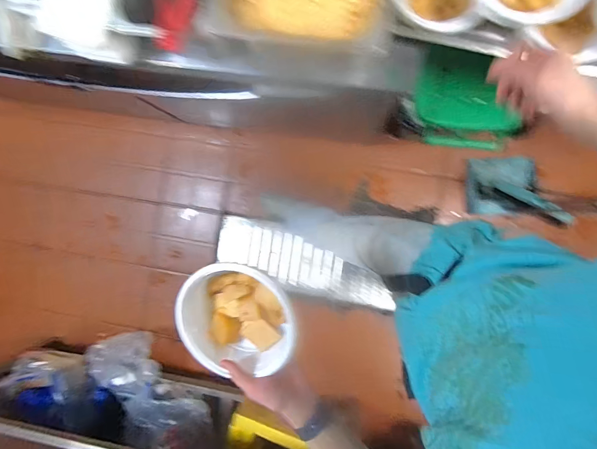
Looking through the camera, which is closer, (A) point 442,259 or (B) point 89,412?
(A) point 442,259

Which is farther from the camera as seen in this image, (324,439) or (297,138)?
(297,138)

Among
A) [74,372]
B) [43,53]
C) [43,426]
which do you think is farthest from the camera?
[74,372]

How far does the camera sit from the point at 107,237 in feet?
5.319

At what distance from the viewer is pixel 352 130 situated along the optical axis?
1558mm

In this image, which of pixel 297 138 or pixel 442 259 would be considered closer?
pixel 442 259

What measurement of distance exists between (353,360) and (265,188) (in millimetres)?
912

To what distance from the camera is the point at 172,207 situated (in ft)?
5.079

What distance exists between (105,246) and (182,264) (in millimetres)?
411

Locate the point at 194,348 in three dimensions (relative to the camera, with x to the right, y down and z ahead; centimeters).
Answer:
(-15.0, 17.9, 48.2)

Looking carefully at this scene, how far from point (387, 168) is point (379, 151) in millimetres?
86

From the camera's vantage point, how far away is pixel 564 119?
1.234 feet

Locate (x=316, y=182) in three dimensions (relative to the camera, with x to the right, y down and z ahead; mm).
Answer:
(90, -213, 1687)

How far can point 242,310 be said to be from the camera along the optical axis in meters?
0.490

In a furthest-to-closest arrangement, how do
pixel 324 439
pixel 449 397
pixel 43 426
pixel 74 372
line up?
pixel 74 372 → pixel 43 426 → pixel 324 439 → pixel 449 397

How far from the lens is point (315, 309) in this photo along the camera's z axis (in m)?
1.565

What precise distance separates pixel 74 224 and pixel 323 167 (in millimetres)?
1250

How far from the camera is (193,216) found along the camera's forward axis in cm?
152.0

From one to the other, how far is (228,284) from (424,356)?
0.914 feet

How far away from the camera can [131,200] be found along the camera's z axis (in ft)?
5.311

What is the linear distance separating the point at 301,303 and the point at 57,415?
3.436 feet

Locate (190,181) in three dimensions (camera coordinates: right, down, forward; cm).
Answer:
(-51.3, -20.3, 157.6)

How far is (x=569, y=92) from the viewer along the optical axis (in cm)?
36.7
